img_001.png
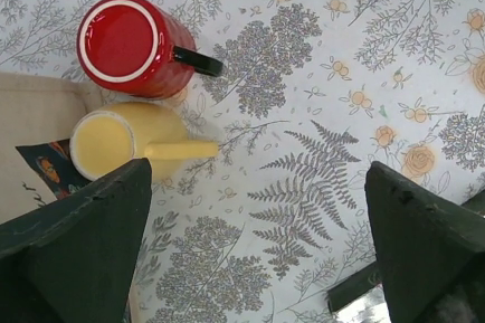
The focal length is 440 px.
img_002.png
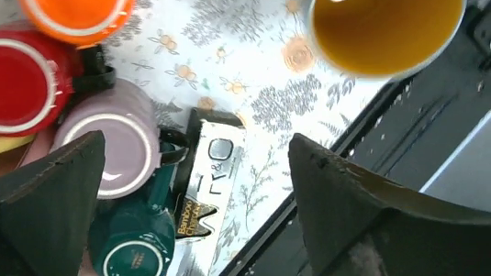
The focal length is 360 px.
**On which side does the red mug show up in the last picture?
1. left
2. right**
1

